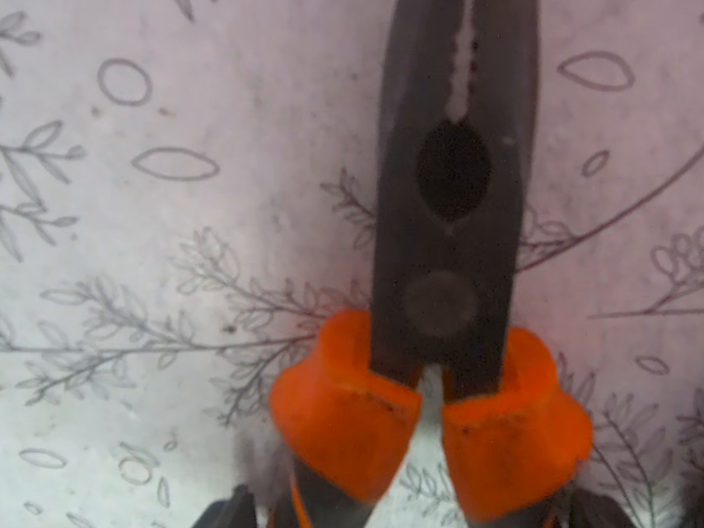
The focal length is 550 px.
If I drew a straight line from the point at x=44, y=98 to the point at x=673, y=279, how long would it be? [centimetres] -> I'd say 9.4 cm.
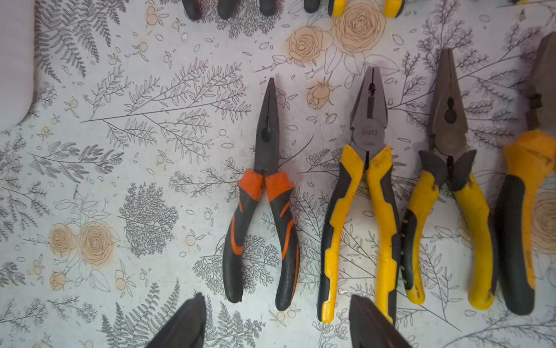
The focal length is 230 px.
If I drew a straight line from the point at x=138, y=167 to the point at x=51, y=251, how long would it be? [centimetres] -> I'd say 12.4 cm.
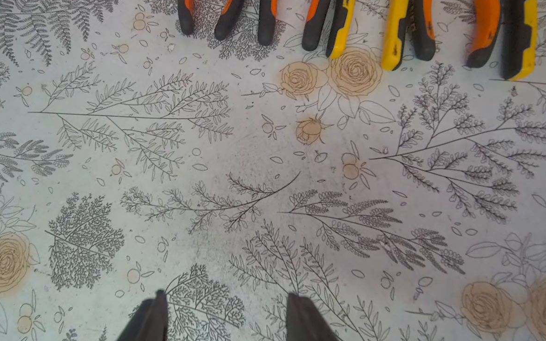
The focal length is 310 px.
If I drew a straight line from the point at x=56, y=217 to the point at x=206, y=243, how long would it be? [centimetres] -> I'd say 11.5 cm.
